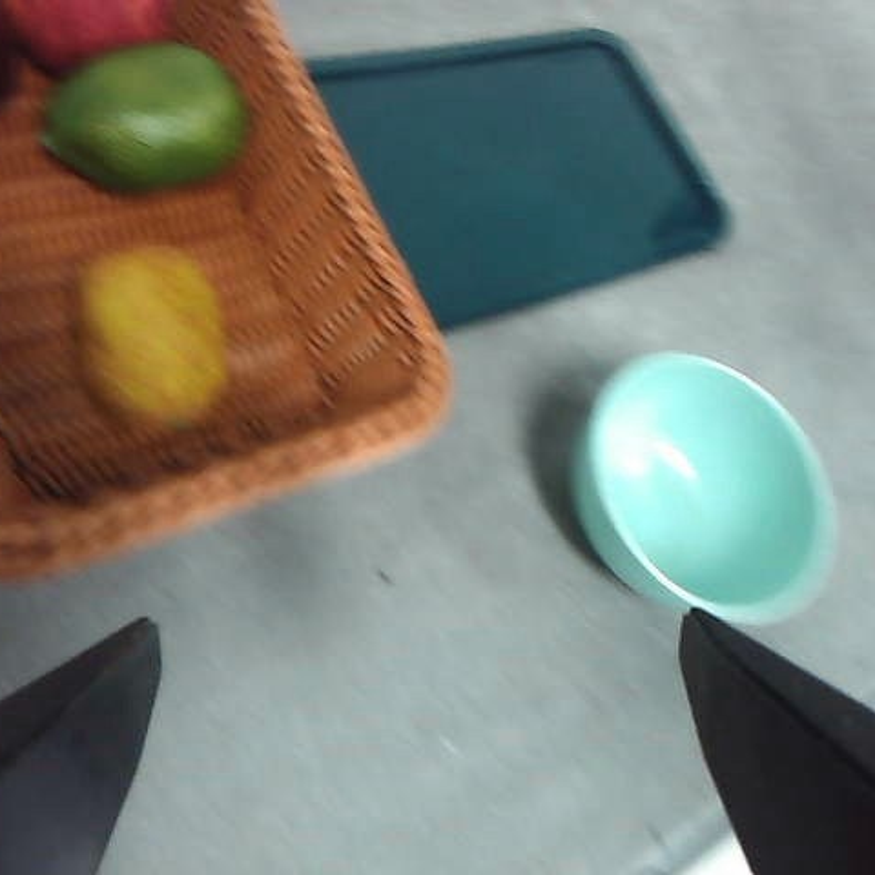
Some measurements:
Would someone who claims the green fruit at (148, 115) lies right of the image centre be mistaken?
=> yes
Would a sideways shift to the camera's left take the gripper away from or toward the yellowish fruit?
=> toward
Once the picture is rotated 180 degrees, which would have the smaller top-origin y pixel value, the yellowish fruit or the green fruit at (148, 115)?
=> the yellowish fruit
